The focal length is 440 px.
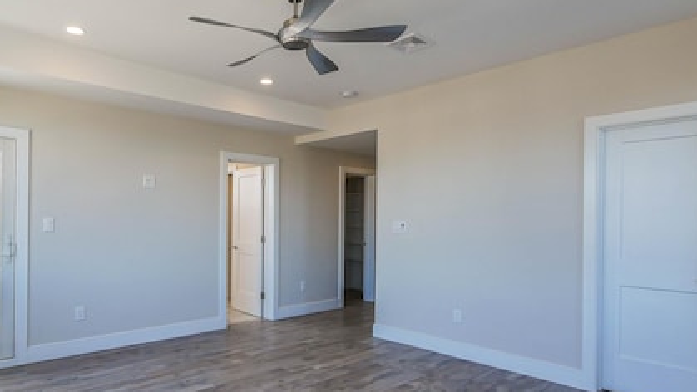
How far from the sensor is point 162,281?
15.1 feet

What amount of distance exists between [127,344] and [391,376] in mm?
2678

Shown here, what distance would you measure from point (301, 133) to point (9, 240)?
11.7 feet

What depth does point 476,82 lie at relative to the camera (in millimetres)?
4527

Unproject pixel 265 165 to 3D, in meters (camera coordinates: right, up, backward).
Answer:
(-1.14, 0.41, -5.88)

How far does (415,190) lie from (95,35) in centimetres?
333

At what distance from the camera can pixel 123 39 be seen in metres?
3.31

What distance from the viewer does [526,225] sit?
164 inches

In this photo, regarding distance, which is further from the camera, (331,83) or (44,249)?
(331,83)

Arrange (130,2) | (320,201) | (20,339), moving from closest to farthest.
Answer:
(130,2) → (20,339) → (320,201)

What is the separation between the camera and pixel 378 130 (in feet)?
17.2

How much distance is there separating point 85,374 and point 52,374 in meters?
0.28

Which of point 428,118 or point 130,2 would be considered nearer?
point 130,2

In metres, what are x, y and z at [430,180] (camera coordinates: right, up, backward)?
(0.80, 0.15, -4.80)

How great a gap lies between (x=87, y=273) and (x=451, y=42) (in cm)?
387

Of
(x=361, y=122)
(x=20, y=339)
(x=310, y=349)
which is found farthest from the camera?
(x=361, y=122)

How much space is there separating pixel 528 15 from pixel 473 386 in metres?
2.80

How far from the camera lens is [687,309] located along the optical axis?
3.52 m

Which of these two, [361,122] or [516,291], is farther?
[361,122]

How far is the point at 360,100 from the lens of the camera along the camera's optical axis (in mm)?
5300

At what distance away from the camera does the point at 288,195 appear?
19.7 ft

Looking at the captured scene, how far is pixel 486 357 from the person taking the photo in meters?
4.29

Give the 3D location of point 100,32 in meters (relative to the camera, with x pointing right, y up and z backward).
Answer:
(-1.87, 1.24, -3.18)
